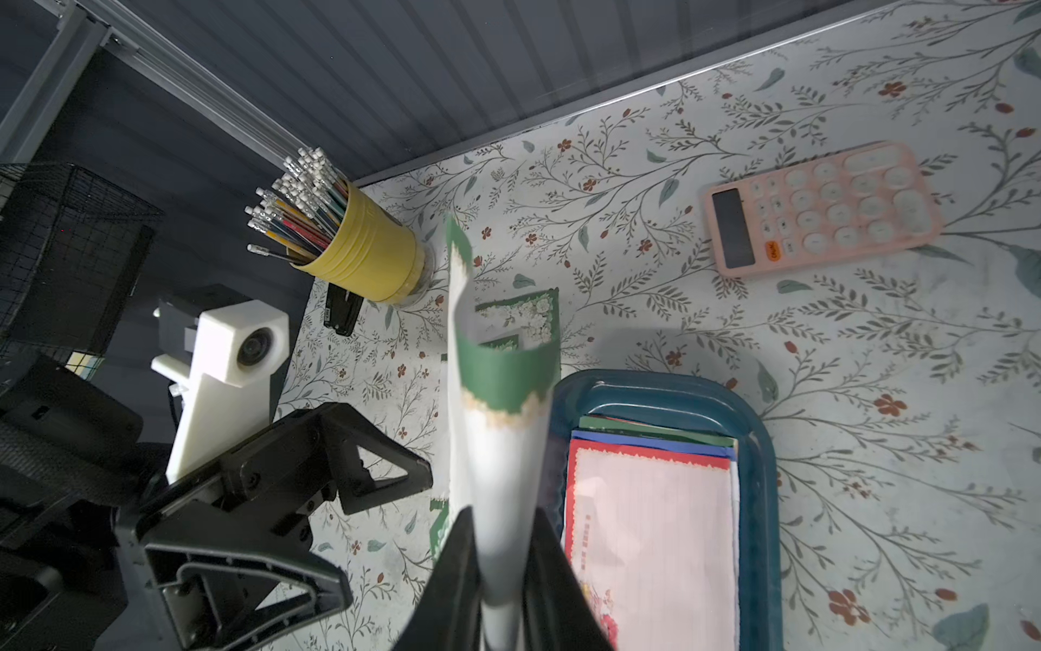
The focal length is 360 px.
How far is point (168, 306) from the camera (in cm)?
16.2
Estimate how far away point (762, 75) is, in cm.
36.9
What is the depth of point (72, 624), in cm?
17.6
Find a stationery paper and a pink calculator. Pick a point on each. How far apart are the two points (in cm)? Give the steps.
Stationery paper: pixel (648, 514), depth ≈ 29.3 cm
Pink calculator: pixel (833, 209), depth ≈ 29.2 cm
Gap in the image plane ≈ 27.2 cm
Depth gap = 29.3 − 29.2 = 0.1 cm
Straight-line distance = √(gap in the image plane² + depth gap²) = √(27.2² + 0.1²) = 27.2 cm
